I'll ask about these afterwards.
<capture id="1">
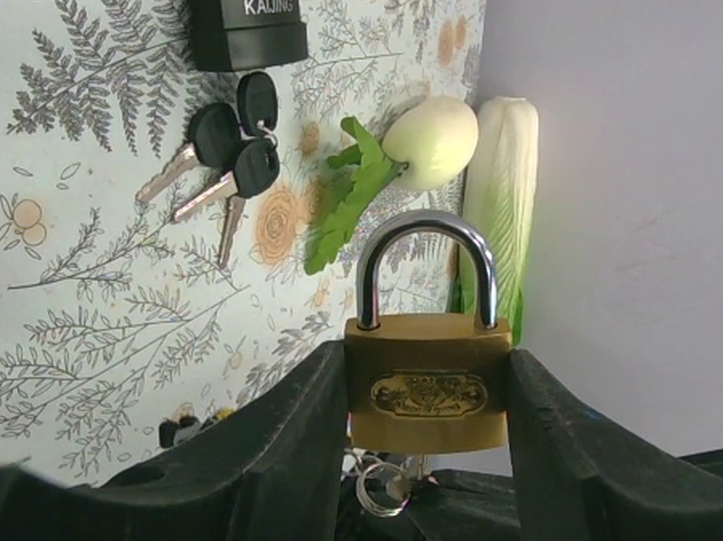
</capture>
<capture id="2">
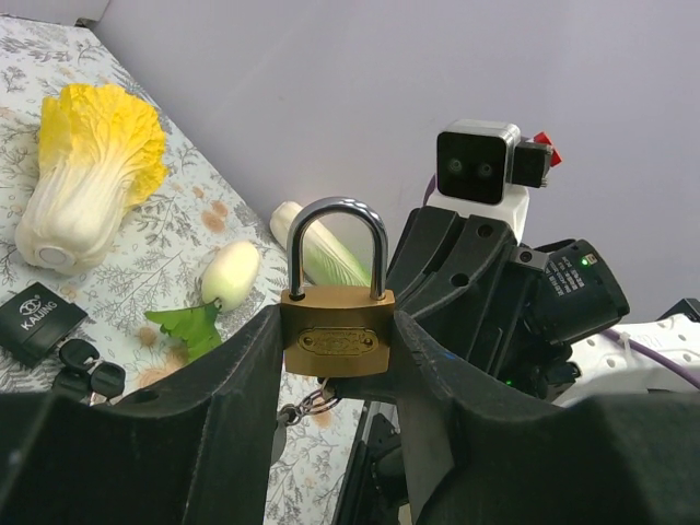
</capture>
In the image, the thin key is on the left.
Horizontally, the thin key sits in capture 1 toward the left.
